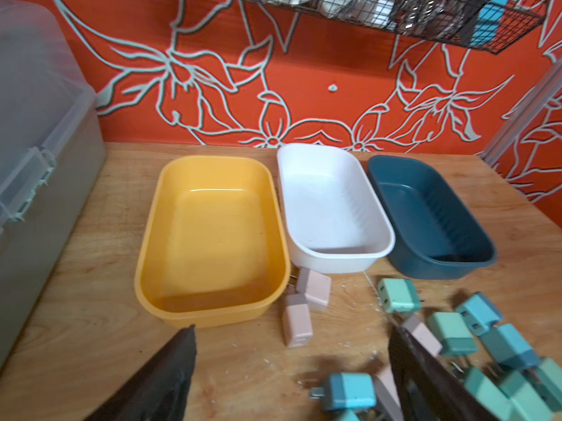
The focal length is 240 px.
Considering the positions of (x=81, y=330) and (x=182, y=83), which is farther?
(x=182, y=83)

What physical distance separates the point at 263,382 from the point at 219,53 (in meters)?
0.475

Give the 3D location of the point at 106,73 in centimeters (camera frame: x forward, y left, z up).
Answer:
(41.9, 29.9, 22.2)

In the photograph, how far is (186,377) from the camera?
0.298 ft

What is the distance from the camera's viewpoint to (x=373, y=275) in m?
0.375

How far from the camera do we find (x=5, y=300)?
0.230 meters

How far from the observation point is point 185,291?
31.4cm

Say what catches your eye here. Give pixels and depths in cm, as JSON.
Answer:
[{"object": "pink plug", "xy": [297, 323], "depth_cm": 27.2}]

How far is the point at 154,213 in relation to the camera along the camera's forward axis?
30.6 centimetres

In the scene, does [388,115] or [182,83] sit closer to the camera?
[182,83]

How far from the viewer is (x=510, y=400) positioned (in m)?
0.273

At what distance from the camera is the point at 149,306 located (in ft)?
0.774

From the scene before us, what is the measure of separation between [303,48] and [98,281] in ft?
1.571

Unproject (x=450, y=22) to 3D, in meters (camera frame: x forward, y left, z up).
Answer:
(0.331, -0.246, 0.256)

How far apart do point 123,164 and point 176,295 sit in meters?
0.273

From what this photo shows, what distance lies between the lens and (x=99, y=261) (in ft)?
1.066

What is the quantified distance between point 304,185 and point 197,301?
11.03 inches

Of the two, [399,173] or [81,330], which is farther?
[399,173]
